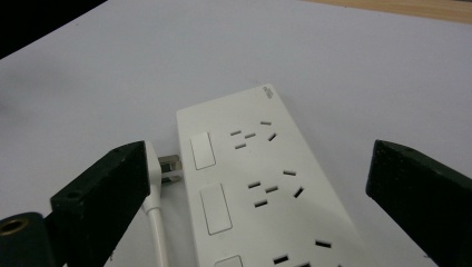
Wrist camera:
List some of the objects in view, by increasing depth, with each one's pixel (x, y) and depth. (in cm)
1. white power strip: [258, 195]; 14.4 cm
2. white usb cable: [156, 168]; 15.8 cm

